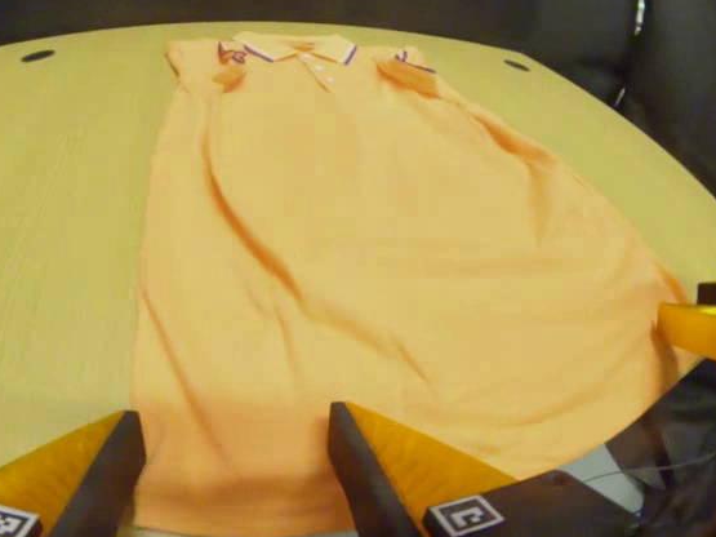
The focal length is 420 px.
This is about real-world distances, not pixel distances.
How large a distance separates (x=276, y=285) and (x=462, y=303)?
103 millimetres

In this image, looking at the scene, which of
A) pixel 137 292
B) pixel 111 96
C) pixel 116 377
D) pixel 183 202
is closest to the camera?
pixel 116 377

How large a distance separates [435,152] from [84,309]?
0.971ft

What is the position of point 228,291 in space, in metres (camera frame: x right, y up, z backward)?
(-0.064, -0.013, -0.198)

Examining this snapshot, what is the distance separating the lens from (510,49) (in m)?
0.80

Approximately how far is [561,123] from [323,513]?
567 mm

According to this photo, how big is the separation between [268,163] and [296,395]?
0.624 ft

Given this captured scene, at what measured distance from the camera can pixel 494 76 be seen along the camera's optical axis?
586mm

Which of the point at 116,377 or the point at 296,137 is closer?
the point at 116,377

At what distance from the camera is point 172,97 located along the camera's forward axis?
343 millimetres

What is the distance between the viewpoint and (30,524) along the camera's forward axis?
0.164ft

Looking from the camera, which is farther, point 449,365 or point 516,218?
point 516,218

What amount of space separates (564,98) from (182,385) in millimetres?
733

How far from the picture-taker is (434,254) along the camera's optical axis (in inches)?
9.82

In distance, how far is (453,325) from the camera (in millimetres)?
216

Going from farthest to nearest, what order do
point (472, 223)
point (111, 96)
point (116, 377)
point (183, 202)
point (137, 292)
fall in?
1. point (111, 96)
2. point (472, 223)
3. point (183, 202)
4. point (137, 292)
5. point (116, 377)

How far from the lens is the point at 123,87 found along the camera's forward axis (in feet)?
1.15

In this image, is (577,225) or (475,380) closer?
(475,380)

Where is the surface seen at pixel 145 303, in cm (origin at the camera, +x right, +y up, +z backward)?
(-10.1, -2.1, -17.9)

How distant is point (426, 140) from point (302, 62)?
0.23m

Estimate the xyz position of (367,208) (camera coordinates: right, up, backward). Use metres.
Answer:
(0.007, 0.044, -0.267)

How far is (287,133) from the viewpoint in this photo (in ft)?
1.04

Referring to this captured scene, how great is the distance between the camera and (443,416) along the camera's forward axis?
7.00 inches
